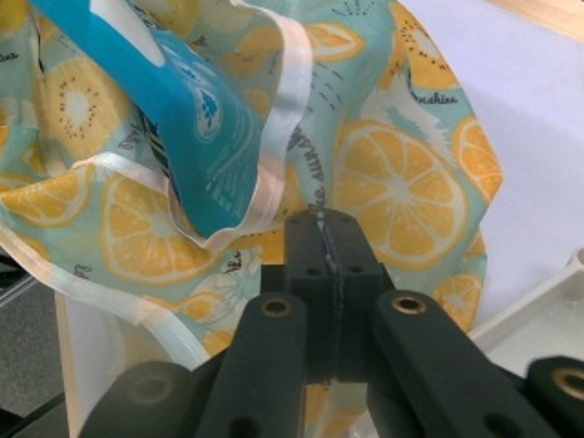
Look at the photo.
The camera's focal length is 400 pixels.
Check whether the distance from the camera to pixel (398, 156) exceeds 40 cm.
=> Nope
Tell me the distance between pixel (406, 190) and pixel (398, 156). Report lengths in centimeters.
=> ~1.3 cm
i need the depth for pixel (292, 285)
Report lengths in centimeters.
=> ~8.1 cm
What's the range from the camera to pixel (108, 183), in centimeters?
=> ~13.8 cm
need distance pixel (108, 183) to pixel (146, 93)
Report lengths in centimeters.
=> ~7.1 cm
